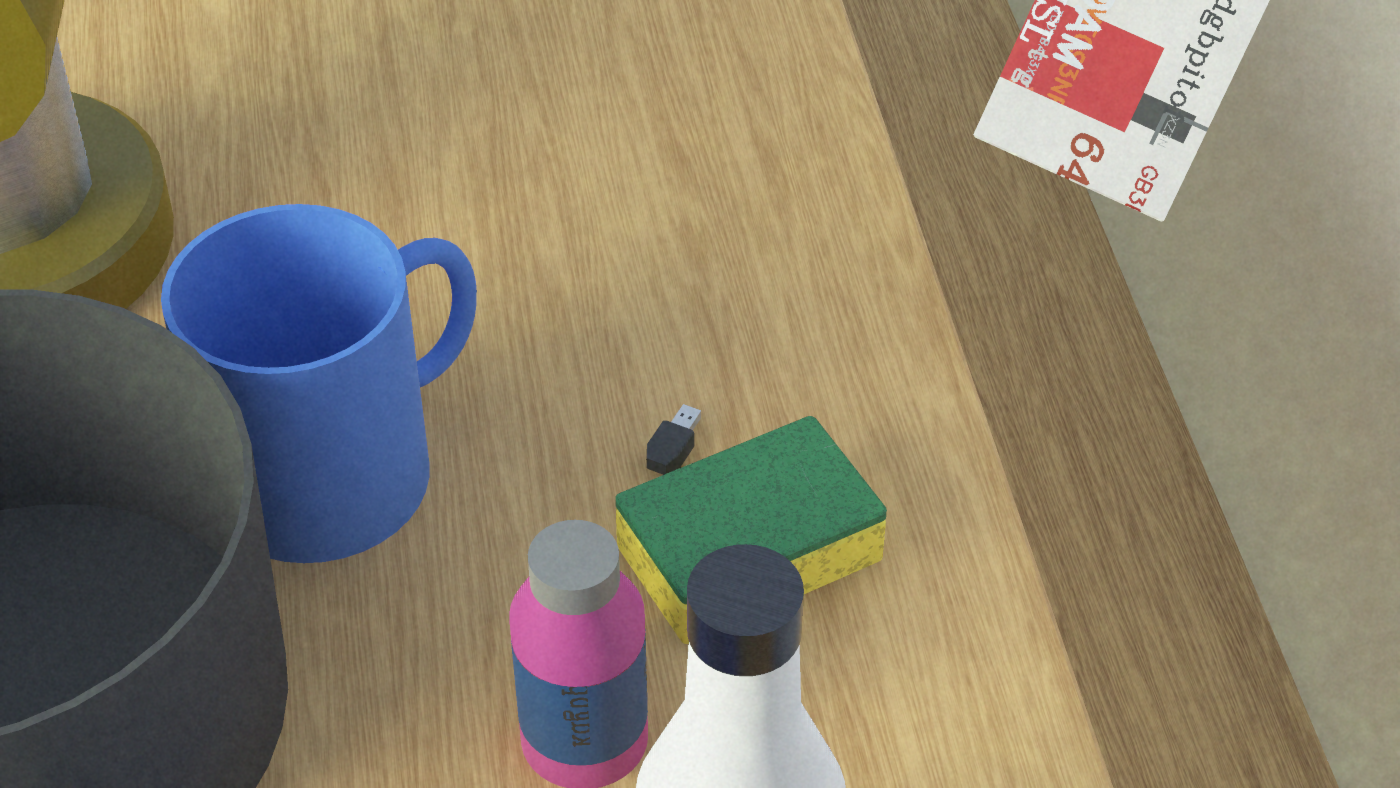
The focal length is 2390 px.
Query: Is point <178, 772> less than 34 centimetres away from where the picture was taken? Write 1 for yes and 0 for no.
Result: 0
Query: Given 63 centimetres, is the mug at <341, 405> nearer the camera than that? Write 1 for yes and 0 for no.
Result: 0
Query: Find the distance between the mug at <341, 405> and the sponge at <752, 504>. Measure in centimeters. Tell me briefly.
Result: roughly 15.7 centimetres
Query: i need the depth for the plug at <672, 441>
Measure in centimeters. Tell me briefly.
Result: Somewhere near 94.3 centimetres.
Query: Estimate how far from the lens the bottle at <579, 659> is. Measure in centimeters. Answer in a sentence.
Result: The depth is 79.1 centimetres.
